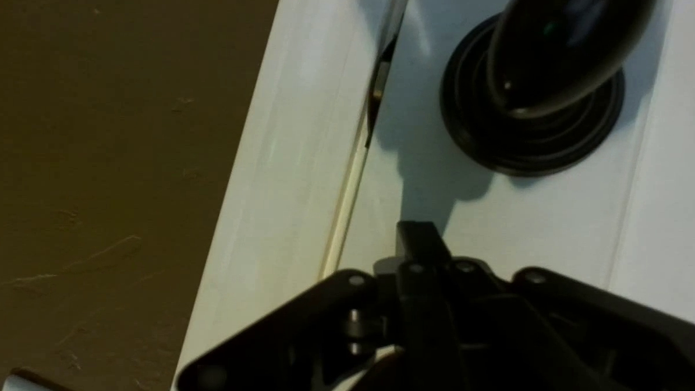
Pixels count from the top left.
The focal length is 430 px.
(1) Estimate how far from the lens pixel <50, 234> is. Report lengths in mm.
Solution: Maybe 261 millimeters.
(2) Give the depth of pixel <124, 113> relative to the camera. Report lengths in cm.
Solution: Roughly 26.3 centimeters from the viewpoint.
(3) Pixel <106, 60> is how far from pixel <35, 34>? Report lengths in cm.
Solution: That's roughly 5.7 centimeters.
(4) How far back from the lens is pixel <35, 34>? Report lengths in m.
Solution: 0.278 meters, roughly.
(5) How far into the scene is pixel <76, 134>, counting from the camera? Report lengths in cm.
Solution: Depth: 26.5 centimeters.
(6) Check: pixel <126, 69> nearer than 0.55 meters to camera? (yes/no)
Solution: Yes
